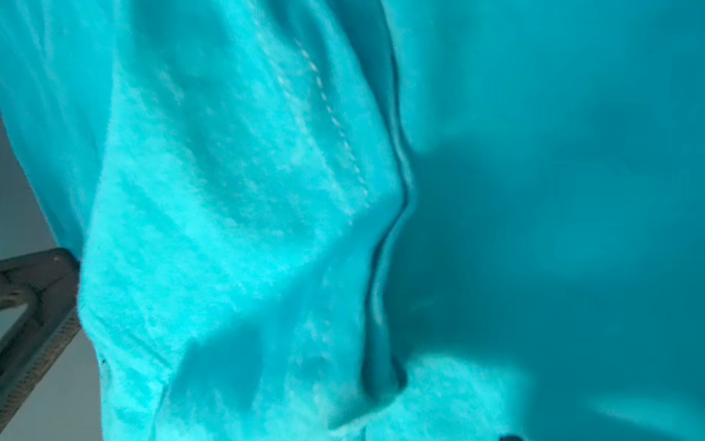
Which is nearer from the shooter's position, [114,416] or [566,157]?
[566,157]

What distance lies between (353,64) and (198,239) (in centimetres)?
5.4

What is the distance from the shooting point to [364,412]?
9.7cm

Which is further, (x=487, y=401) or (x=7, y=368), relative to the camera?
(x=7, y=368)

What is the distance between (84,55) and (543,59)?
0.127 m

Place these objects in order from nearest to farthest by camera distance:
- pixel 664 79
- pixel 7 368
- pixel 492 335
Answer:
pixel 664 79 → pixel 492 335 → pixel 7 368

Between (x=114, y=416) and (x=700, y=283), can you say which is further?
(x=114, y=416)

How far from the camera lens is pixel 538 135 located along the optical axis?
82 millimetres

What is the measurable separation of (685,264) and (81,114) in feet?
0.518

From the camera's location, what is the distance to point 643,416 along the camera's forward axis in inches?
3.28

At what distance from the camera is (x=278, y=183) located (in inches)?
4.06

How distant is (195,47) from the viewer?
0.326 feet

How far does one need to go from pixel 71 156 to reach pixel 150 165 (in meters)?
0.070

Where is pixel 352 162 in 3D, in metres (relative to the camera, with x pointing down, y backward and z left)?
(-0.011, -0.095, -0.001)

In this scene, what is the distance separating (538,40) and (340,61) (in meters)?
0.034

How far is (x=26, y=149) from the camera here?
17.9 cm

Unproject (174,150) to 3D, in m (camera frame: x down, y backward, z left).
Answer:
(-0.014, -0.107, 0.035)

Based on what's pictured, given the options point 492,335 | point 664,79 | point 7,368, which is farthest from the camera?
point 7,368

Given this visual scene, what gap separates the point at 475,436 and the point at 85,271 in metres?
0.108

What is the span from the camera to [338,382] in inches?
3.77

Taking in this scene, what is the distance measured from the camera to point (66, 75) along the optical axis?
0.153 m

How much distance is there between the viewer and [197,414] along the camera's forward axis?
4.86 inches

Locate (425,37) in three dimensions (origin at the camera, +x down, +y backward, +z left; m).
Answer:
(-0.029, -0.083, -0.013)
